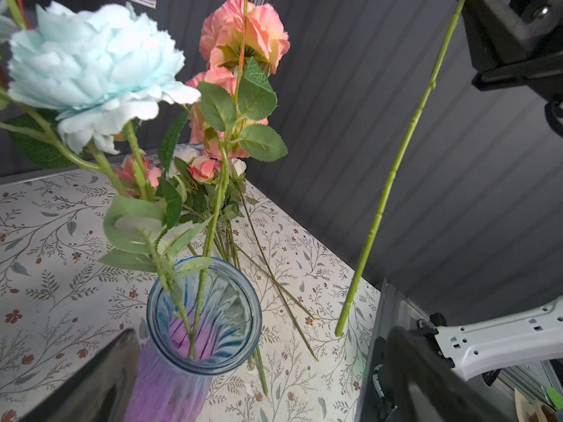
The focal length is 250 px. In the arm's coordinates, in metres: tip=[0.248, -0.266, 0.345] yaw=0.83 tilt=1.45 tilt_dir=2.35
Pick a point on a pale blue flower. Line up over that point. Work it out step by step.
Pale blue flower: at (96, 65)
Going straight down, the gripper lands: below the image
Gap right in the image ≈ -0.091 m
Gap up in the image ≈ 0.062 m
Image right, in the arm's axes = (cos(yaw), sin(yaw)) = (cos(0.83), sin(0.83)) = (0.675, 0.738)
Image up, in the arm's axes = (-sin(yaw), cos(yaw)) = (-0.738, 0.675)
Move = gap right * image right + gap up * image up = -0.091 * (0.675, 0.738) + 0.062 * (-0.738, 0.675) = (-0.107, -0.025) m
New position = tip + move = (0.248, -0.266) + (-0.107, -0.025) = (0.141, -0.291) m
Length of the move = sqrt((-0.107)^2 + (-0.025)^2) = 0.110 m
Lined up to begin with (within 0.02 m)? 0.110 >= 0.02, so no
